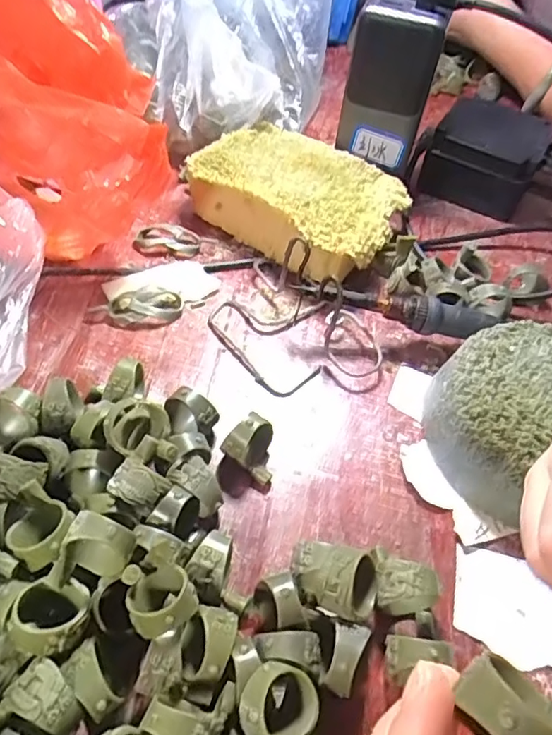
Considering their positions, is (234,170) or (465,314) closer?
(465,314)

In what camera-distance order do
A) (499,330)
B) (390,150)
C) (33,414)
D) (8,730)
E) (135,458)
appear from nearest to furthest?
(8,730) < (135,458) < (33,414) < (499,330) < (390,150)

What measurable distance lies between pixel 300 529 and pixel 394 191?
9.37 inches

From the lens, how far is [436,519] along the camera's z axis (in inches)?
10.79

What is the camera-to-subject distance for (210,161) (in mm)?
378

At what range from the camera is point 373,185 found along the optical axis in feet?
1.228

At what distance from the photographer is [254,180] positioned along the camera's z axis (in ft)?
1.176

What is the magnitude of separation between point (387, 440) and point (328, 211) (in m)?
0.149

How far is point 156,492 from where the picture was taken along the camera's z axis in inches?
9.49

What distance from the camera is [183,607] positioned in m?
0.210

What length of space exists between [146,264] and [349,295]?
139mm

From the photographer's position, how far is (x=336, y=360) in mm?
335

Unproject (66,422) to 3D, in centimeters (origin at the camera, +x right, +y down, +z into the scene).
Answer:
(-10.3, 2.7, 27.4)

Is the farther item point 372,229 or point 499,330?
point 372,229

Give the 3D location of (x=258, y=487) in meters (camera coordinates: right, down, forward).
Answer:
(-0.009, 0.060, 0.278)

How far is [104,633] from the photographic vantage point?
22.2 centimetres

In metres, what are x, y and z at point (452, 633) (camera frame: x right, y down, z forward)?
(0.077, 0.116, 0.243)

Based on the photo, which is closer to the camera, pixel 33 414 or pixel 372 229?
pixel 33 414

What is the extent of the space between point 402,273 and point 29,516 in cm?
25.3

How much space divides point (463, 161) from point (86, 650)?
0.391m

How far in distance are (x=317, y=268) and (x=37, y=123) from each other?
6.94 inches

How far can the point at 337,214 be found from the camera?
1.151 ft

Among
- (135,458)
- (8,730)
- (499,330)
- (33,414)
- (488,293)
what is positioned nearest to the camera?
(8,730)
